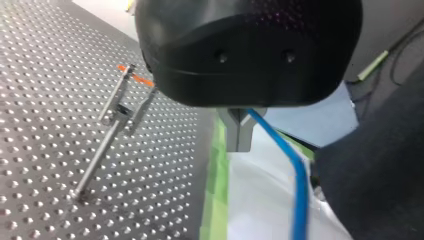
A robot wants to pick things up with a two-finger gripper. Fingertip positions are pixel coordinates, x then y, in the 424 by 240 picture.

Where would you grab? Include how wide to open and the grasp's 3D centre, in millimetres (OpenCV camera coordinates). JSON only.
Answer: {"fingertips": [[108, 83], [154, 118]], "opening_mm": 50, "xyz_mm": [-73, -25, 267]}

